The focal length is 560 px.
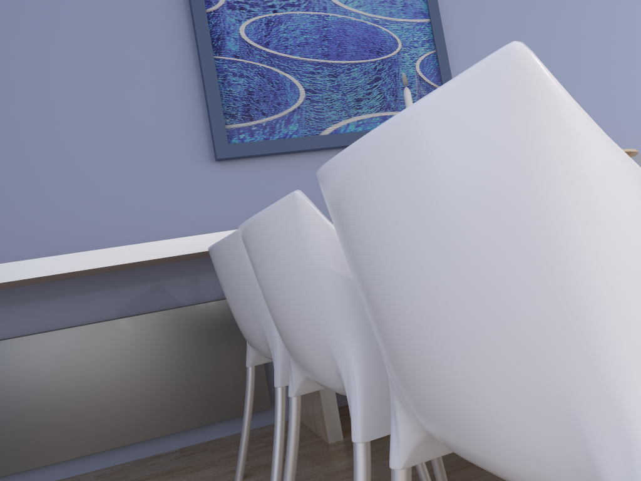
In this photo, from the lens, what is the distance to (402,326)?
0.56 m

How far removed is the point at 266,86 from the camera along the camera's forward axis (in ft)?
8.31

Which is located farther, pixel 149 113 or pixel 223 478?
pixel 149 113

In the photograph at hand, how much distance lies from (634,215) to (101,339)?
7.10 feet

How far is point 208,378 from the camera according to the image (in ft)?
7.62

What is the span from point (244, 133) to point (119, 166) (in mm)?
554

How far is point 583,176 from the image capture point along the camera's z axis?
39 cm

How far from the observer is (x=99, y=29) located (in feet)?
7.87

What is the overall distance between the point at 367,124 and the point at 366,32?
461 mm

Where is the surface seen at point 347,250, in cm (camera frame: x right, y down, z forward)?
(3, 1, 64)

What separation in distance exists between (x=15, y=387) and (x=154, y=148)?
43.4 inches

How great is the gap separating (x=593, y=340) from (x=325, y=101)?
2338mm

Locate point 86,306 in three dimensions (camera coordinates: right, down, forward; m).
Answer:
(-0.96, 0.27, 2.28)

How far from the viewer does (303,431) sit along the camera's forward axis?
7.47 feet

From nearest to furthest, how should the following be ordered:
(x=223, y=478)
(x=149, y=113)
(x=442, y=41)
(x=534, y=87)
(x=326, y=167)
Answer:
(x=534, y=87)
(x=326, y=167)
(x=223, y=478)
(x=149, y=113)
(x=442, y=41)

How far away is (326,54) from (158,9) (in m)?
0.79

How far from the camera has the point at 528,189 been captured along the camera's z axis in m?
0.40

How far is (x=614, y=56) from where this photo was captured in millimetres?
3274

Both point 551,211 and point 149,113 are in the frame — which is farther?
point 149,113

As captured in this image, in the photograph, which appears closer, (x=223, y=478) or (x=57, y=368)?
(x=223, y=478)

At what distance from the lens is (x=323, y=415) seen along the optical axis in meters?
2.07

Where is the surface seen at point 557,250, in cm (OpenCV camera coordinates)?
(17, 1, 40)

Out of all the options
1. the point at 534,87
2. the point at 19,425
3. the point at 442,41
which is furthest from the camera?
the point at 442,41
